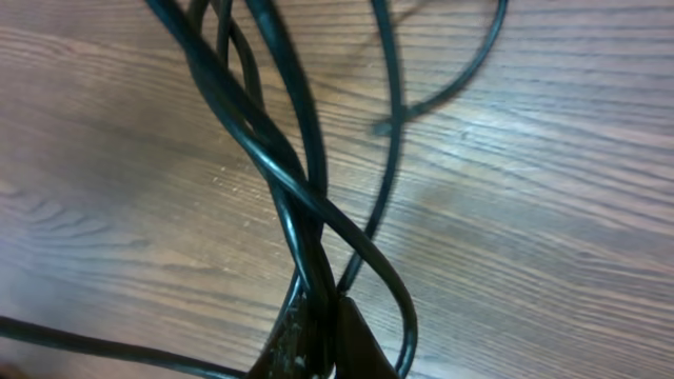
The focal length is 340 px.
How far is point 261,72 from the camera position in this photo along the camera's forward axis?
0.909 ft

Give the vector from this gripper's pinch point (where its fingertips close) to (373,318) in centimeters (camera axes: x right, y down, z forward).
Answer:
(2.7, 5.5, 14.0)

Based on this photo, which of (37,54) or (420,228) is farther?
(37,54)

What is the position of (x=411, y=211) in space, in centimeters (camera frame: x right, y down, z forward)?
(5.1, 1.5, 22.6)

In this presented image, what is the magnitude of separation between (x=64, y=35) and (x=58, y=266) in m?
0.23

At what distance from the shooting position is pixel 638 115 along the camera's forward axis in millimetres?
186

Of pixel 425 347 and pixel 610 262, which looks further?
pixel 425 347

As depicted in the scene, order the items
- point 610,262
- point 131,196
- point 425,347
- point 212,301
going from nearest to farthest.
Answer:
point 610,262
point 425,347
point 212,301
point 131,196

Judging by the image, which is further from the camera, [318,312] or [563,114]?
[563,114]

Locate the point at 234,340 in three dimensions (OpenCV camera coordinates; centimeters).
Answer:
(-8.0, 12.2, 27.2)

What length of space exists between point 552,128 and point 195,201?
0.26m

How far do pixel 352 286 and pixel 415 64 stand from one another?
0.515ft

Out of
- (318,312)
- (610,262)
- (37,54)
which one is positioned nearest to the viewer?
(318,312)

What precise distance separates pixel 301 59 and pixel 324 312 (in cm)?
21.1

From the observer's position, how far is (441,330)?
0.22 meters

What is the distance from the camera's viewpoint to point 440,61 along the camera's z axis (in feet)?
0.72

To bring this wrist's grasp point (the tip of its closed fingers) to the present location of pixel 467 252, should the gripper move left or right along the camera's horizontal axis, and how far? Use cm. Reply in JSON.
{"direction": "right", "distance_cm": 8.4}

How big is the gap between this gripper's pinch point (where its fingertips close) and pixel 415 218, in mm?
142

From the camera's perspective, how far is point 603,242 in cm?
19.1

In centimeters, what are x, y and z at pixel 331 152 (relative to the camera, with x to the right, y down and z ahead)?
(-0.2, -2.5, 24.4)

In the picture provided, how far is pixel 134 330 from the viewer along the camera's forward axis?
0.31m

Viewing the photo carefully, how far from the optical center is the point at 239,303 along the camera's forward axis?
27.0cm

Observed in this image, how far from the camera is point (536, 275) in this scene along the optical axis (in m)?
0.20

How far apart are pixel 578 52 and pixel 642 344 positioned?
0.17m

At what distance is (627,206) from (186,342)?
328 millimetres

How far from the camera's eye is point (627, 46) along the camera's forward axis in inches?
7.37

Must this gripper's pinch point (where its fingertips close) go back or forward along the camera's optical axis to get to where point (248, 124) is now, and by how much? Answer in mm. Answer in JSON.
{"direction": "back", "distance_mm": 19}
